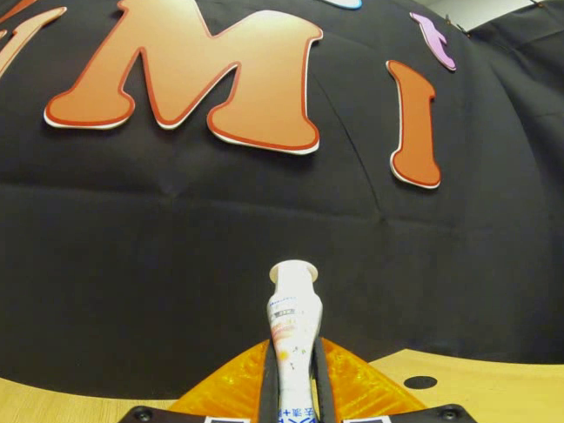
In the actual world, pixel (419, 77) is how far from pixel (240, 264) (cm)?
65.4 cm

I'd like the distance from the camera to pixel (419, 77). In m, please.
0.568 m

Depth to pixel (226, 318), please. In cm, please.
30.3 cm

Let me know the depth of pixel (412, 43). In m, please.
0.602 m

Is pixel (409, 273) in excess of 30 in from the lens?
no

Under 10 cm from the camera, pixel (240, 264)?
no

